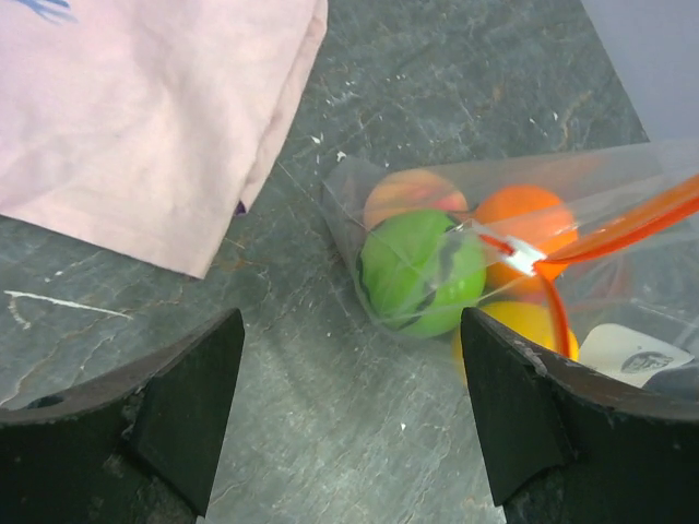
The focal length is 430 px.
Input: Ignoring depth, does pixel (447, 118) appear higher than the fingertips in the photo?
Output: Yes.
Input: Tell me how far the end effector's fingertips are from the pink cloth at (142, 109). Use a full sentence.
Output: The pink cloth at (142, 109) sits 9.4 in from the gripper's fingertips.
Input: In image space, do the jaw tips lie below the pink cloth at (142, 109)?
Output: Yes.
